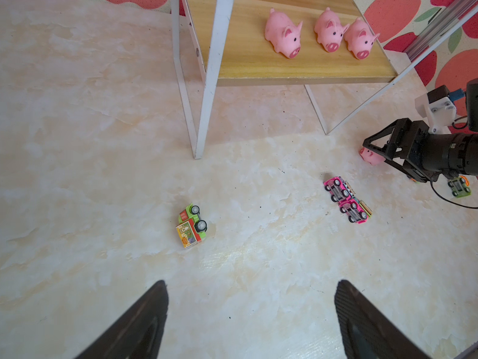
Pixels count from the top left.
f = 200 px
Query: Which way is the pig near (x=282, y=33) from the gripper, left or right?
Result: Right
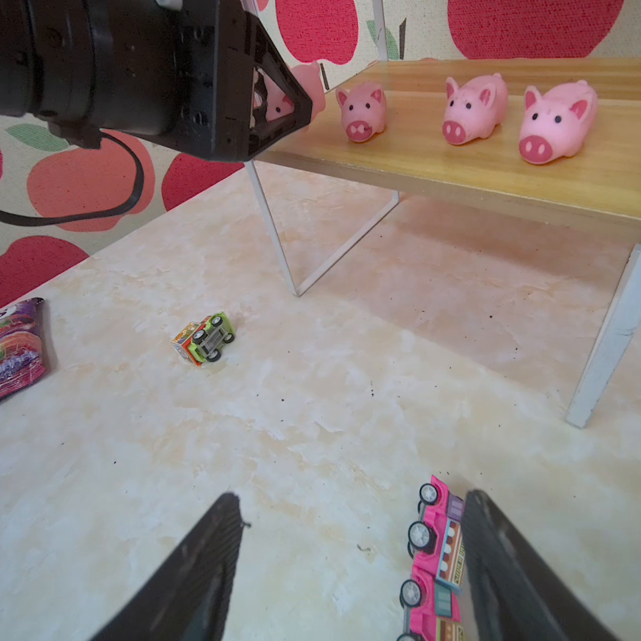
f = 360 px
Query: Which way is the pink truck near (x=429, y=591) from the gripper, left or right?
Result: Right
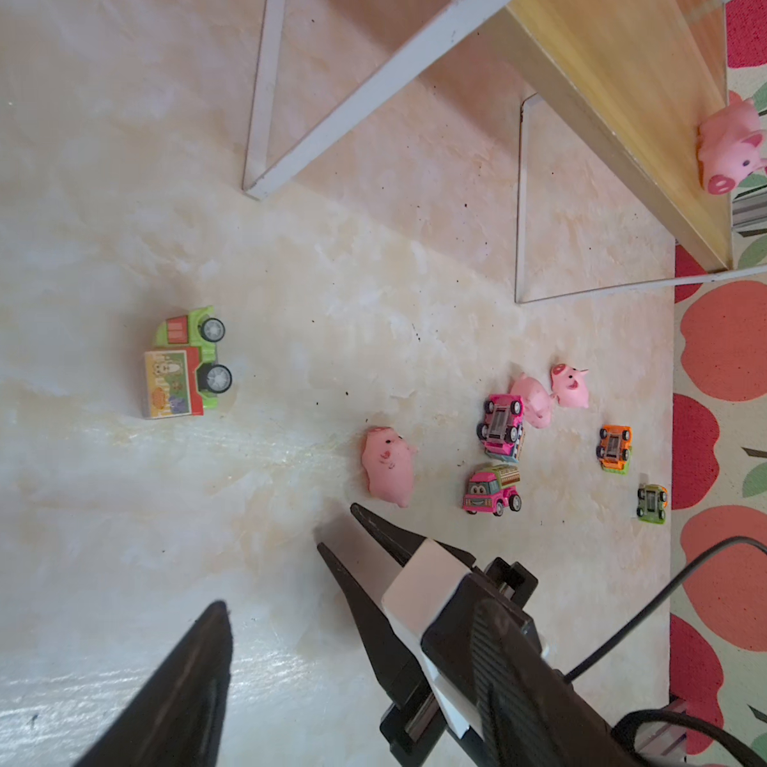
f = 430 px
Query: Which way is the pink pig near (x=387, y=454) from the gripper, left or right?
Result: Right
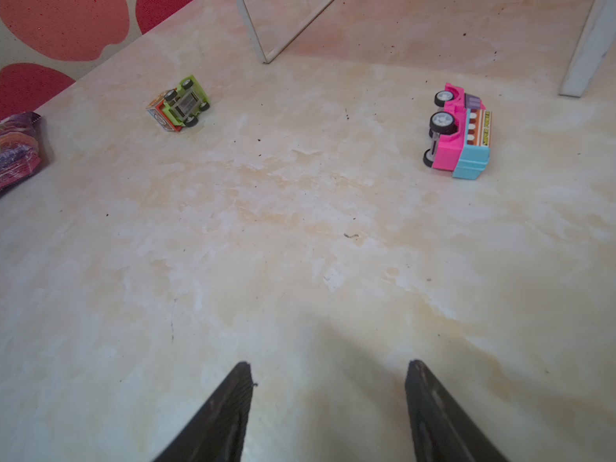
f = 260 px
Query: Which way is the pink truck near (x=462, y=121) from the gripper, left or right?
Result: Right
